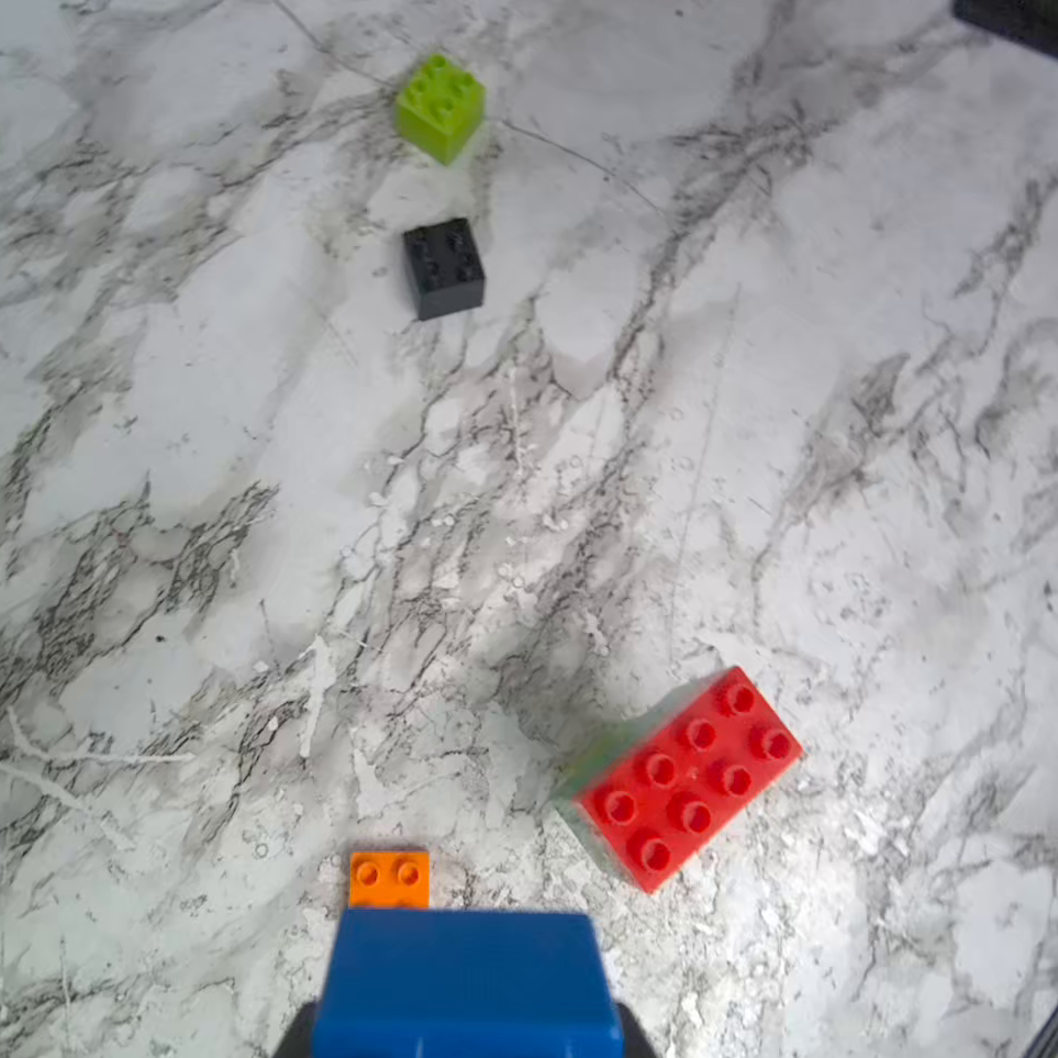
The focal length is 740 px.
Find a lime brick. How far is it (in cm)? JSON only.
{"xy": [445, 96], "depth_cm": 33.7}
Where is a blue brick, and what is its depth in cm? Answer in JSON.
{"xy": [467, 1043], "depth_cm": 7.1}
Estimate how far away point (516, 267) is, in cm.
34.5
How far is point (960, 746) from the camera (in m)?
0.320
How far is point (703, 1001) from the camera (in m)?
0.294
